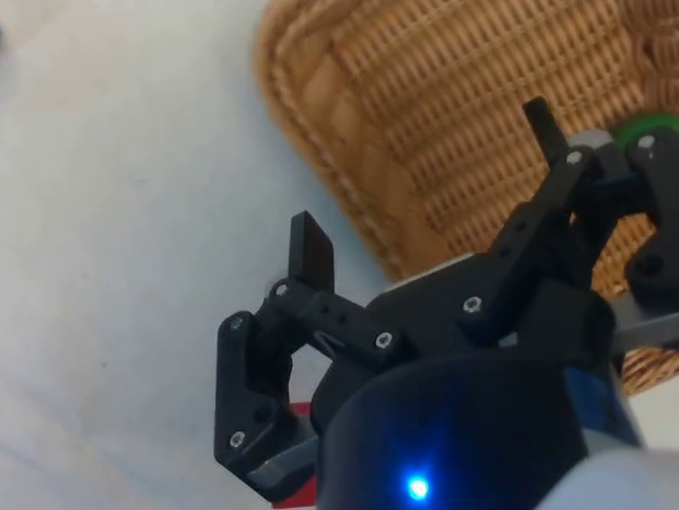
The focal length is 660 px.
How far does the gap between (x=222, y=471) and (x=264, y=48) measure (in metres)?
0.344

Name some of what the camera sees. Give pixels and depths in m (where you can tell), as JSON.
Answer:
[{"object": "green ball", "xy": [650, 127]}, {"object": "wicker basket", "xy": [447, 89], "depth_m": 0.331}]

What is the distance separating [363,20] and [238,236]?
142mm

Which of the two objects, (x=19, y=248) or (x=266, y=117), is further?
(x=19, y=248)

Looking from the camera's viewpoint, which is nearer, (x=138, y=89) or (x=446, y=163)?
(x=138, y=89)

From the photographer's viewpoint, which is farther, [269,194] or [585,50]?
[269,194]

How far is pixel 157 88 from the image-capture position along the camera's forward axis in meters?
0.333

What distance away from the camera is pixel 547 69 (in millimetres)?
332

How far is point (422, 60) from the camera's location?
0.323 meters

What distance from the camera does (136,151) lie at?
35.0 cm

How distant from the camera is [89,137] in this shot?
0.344m

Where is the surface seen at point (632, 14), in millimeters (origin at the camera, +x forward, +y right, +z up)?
(321, 140, 114)

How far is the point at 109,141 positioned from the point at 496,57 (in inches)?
7.85

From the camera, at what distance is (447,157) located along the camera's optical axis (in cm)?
35.2

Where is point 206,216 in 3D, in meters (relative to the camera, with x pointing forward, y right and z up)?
(0.376, -0.075, 0.022)

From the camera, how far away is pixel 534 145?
353 millimetres

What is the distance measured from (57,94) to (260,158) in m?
0.103

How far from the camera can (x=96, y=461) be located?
0.478 m
